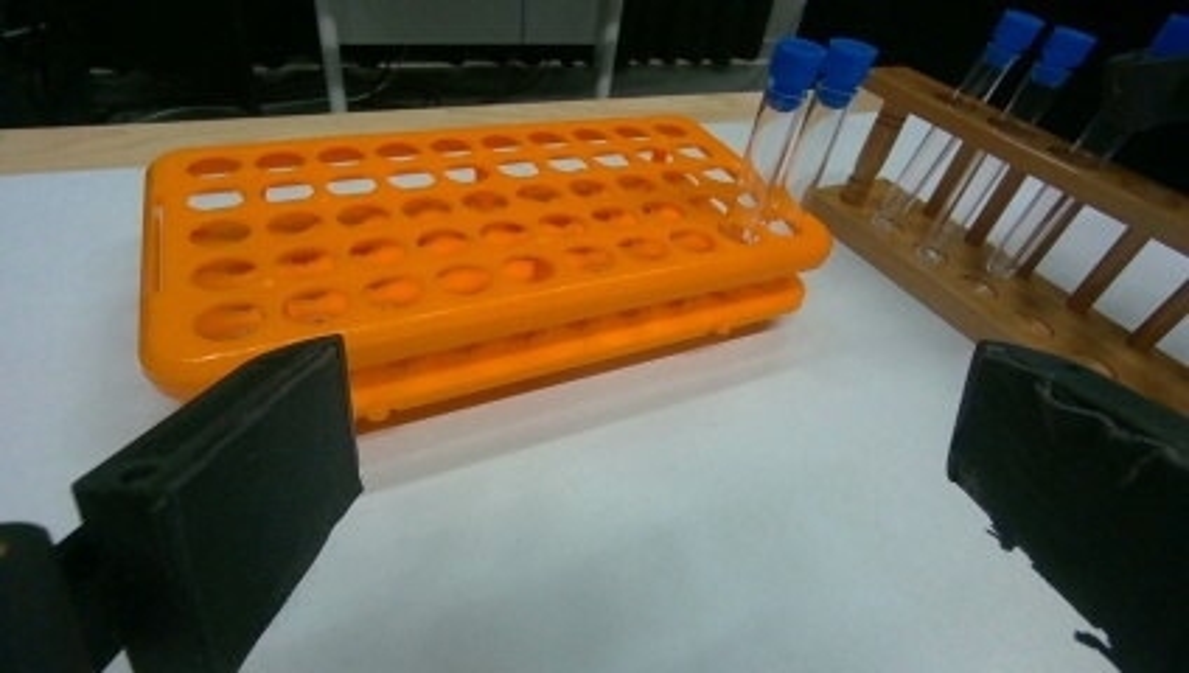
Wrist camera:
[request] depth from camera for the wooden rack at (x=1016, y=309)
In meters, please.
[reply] 0.292 m
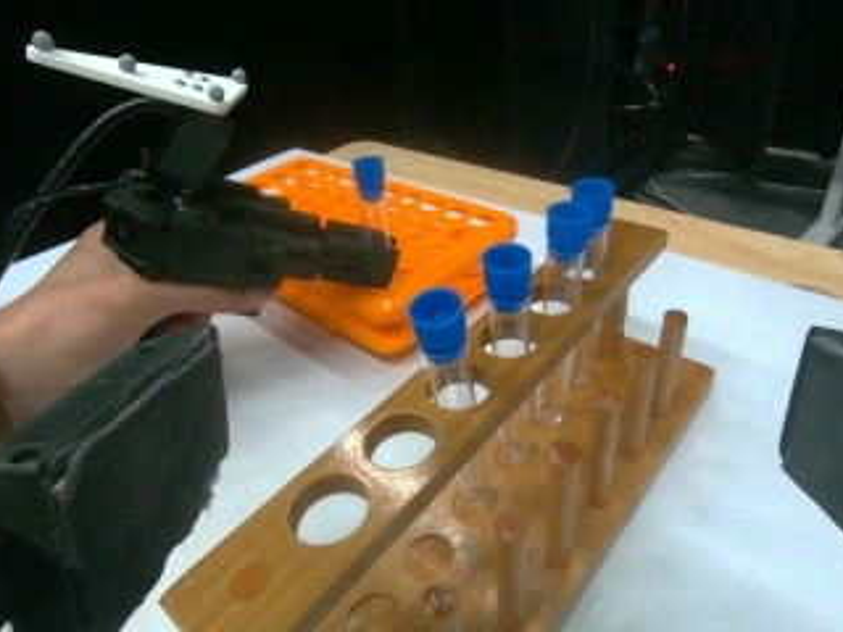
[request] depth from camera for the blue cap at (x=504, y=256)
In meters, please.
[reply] 0.189 m
